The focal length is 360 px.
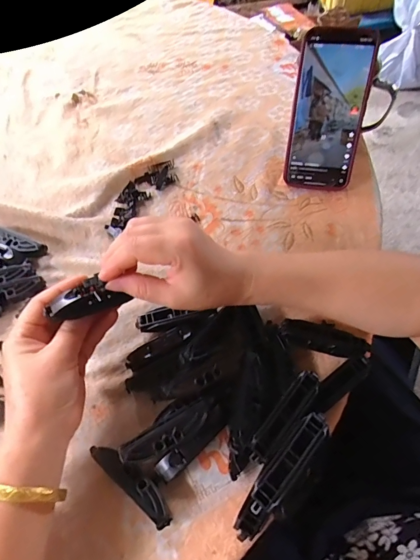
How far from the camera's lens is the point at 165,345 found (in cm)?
32.4

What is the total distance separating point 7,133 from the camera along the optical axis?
0.500 metres

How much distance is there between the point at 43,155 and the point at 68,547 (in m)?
0.435

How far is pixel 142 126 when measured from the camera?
1.613 feet

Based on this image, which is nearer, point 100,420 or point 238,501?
point 238,501

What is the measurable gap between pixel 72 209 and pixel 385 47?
108.0 cm

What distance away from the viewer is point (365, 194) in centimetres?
40.5

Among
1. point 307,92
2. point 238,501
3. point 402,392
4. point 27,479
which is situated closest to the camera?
point 27,479

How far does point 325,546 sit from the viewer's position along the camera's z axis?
0.434 m

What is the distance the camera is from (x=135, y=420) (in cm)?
31.2

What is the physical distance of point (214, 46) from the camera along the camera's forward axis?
56.8 cm

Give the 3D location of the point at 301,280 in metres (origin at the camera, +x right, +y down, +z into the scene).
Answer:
(0.079, 0.001, 0.307)

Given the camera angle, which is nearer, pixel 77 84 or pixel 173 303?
pixel 173 303

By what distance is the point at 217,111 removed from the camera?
0.487 metres

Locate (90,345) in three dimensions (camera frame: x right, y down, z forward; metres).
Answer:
(-0.102, 0.056, 0.304)

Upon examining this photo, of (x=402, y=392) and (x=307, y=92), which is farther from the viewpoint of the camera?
(x=402, y=392)

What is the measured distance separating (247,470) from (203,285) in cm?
15.5

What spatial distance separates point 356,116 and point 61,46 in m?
0.507

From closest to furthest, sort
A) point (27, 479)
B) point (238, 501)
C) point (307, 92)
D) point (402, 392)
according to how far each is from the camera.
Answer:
point (27, 479)
point (238, 501)
point (307, 92)
point (402, 392)

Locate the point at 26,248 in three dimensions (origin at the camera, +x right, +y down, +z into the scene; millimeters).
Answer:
(-197, -34, 385)

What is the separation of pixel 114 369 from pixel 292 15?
79.3 centimetres

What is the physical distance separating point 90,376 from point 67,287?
0.304 feet

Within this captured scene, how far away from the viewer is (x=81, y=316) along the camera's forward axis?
0.933 ft
